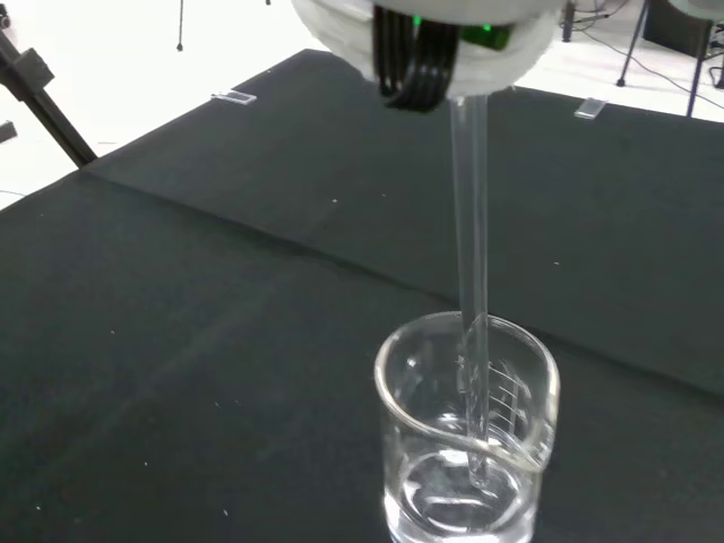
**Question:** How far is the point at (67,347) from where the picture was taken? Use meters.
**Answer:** 0.424

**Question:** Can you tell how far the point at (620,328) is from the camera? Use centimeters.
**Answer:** 41.6

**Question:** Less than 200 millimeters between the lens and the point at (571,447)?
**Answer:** no

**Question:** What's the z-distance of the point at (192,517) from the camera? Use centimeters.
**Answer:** 32.6

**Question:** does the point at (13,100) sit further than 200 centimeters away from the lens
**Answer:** yes

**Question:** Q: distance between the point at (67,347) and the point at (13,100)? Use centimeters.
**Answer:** 249.8

